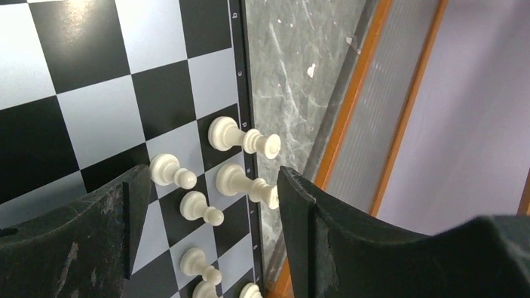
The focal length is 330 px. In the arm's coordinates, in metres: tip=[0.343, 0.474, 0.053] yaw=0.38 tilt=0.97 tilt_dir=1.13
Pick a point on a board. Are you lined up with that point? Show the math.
Board: pixel (74, 60)
Going straight down, the gripper lands at: (178, 160)
Offset right in the picture ≈ -0.045 m
Offset up in the picture ≈ 0.051 m
Picture right, in the arm's axes = (cos(yaw), sin(yaw)) = (cos(0.38), sin(0.38)) = (0.929, 0.371)
Picture up, in the arm's axes = (-sin(yaw), cos(yaw)) = (-0.371, 0.929)
Move = offset right · picture right + offset up · picture up = -0.045 · (0.929, 0.371) + 0.051 · (-0.371, 0.929) = (-0.061, 0.031) m
Goal = tip + move = (0.343, 0.474) + (-0.061, 0.031) = (0.282, 0.505) m
Distance to move = √((-0.061)² + 0.031²) = 0.068 m
Lined up (within 0.02 m)? 0.068 ≥ 0.02, so no
